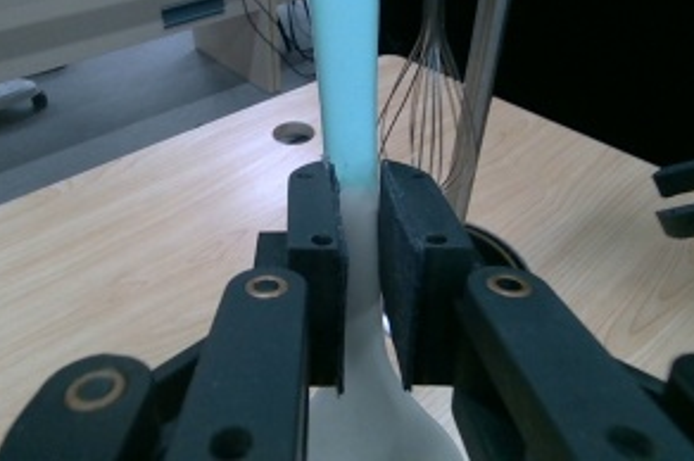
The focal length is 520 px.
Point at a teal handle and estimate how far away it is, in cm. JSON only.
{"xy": [352, 103], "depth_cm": 9.5}
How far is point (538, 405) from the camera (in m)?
0.051
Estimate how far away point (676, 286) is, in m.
0.410
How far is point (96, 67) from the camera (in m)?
2.095
